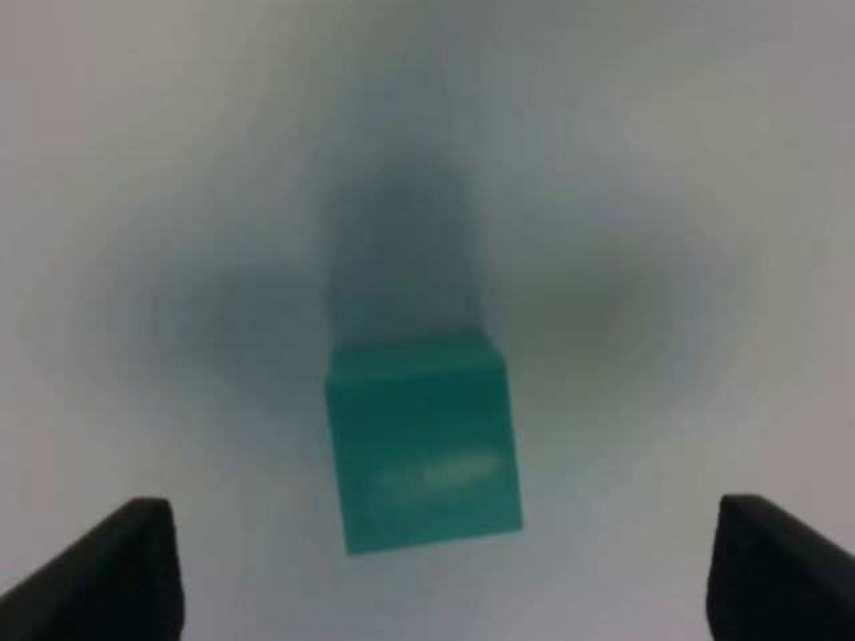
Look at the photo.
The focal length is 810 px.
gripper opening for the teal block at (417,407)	0.041 m
